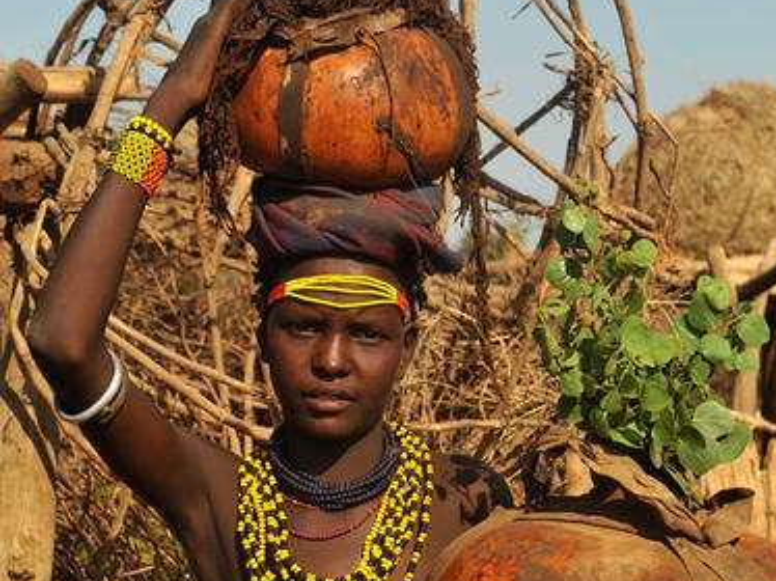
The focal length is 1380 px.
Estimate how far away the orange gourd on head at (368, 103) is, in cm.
213.7
